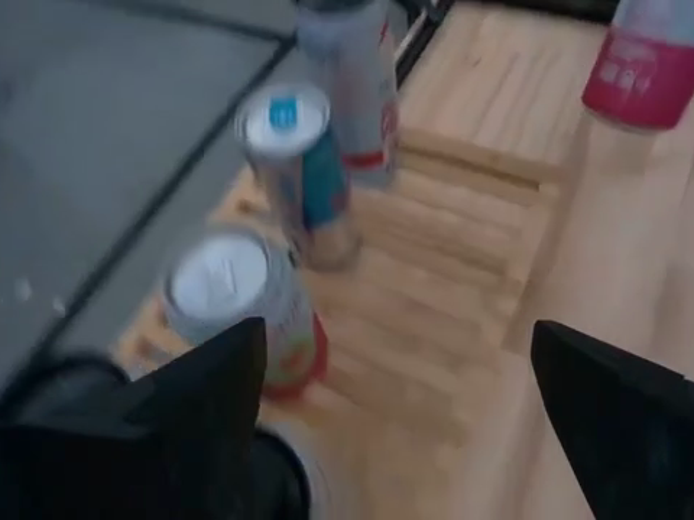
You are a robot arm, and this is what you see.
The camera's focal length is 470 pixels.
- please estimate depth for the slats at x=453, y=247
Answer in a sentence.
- Looking through the camera, the slats at x=453, y=247 is about 338 mm away.
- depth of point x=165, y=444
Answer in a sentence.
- In this image, the depth of point x=165, y=444 is roughly 62 mm.
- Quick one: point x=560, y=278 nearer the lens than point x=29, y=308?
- yep
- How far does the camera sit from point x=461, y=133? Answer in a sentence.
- From where the picture was taken, point x=461, y=133 is about 610 mm away.
